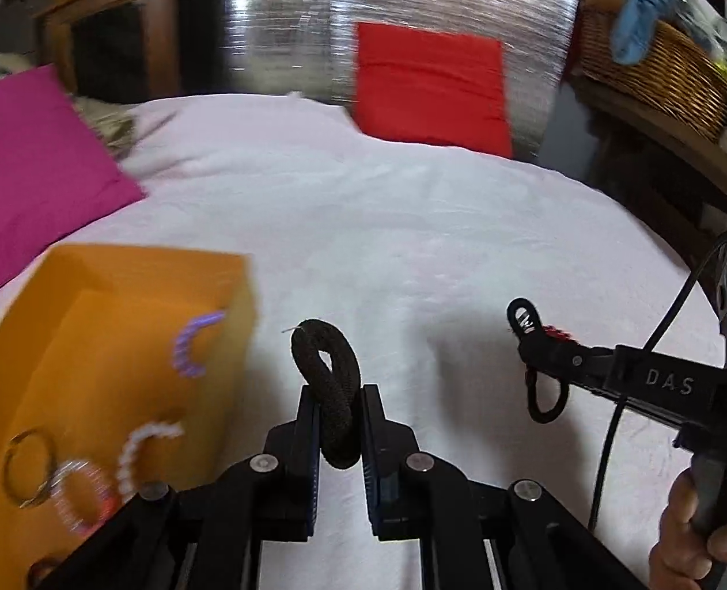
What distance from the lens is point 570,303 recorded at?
0.332 m

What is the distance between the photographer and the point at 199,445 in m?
0.154

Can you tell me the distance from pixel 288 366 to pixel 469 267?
8.29 inches

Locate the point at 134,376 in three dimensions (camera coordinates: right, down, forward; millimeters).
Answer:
(-166, 59, 213)

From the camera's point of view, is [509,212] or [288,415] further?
[509,212]

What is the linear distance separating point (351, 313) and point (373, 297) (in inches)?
1.13

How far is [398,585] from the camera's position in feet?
0.477

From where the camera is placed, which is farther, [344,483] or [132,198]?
[132,198]

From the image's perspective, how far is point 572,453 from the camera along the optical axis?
0.683 feet

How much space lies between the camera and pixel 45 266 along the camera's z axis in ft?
0.689

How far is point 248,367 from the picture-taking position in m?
0.241

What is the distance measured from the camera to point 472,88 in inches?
29.90

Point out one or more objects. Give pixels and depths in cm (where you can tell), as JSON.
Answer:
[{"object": "red pillow", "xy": [432, 82], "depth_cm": 75.1}, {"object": "purple bracelet", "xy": [194, 346]}, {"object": "white bedspread", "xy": [392, 231], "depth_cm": 38.7}, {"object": "white bead bracelet", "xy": [141, 451]}, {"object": "metal ring", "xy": [27, 465]}, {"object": "orange box", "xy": [103, 370], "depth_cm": 21.2}]

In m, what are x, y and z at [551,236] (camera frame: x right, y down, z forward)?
(0.261, -0.081, 0.436)

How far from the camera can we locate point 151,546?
1.74 inches

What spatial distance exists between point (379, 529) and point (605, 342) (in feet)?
1.096

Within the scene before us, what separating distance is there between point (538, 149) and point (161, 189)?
1075 mm

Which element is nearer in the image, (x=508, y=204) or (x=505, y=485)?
(x=505, y=485)
